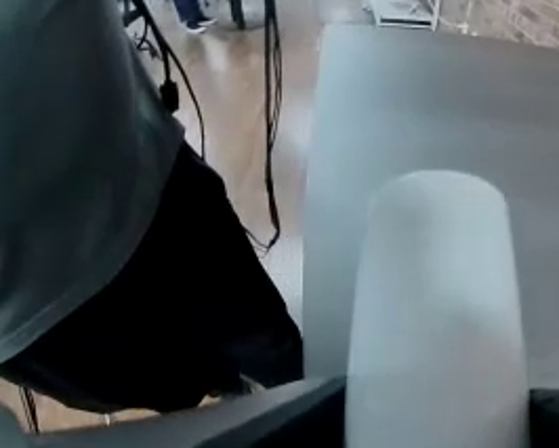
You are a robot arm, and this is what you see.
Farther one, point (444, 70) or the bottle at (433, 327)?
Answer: That would be point (444, 70).
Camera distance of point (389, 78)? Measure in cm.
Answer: The depth is 55.0 cm.
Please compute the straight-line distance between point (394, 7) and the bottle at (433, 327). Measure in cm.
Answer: 370.9 cm or so.
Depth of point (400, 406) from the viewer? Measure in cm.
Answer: About 7.0 cm from the camera.
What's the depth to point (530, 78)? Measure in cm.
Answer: I'd estimate 52.1 cm.
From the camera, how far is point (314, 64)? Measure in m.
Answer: I'd estimate 2.374 m.
